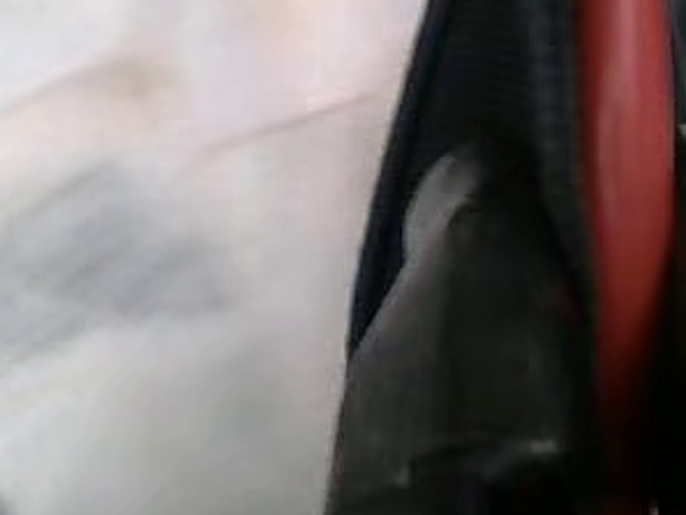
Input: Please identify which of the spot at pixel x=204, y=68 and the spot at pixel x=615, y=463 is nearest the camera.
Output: the spot at pixel x=615, y=463
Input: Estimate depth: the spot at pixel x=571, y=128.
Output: ~7 cm
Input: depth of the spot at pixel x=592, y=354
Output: ~6 cm
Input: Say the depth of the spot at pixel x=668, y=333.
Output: ~7 cm
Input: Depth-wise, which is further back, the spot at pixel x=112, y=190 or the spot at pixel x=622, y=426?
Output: the spot at pixel x=112, y=190
